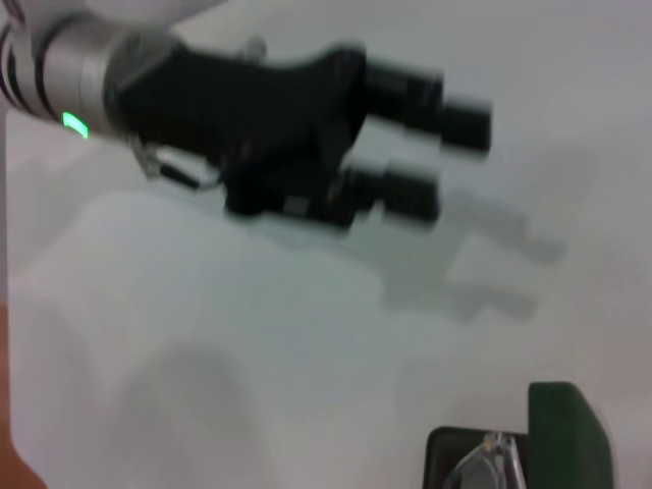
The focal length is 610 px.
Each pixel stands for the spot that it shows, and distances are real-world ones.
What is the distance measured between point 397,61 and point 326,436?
31.8 cm

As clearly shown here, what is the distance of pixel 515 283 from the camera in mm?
354

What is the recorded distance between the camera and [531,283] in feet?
1.155

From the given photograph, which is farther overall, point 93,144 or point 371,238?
point 93,144

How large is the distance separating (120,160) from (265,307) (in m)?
0.212

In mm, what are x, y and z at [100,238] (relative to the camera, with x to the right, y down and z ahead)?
(-170, -5, 455)

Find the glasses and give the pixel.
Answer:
[488, 462]

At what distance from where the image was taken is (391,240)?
394 mm

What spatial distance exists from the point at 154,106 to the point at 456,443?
20.4 cm

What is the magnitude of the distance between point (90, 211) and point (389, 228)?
236 mm

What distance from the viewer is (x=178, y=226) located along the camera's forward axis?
44.5 cm

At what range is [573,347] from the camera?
323mm

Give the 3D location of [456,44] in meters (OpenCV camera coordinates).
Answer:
(0.101, -0.164, 0.505)

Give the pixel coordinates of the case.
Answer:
(567,429)

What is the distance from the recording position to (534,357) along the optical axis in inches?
12.81

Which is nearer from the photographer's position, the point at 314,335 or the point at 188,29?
the point at 314,335

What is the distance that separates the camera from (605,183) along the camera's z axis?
1.250 ft

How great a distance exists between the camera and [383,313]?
0.362 metres

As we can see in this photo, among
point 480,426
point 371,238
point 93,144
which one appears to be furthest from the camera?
point 93,144
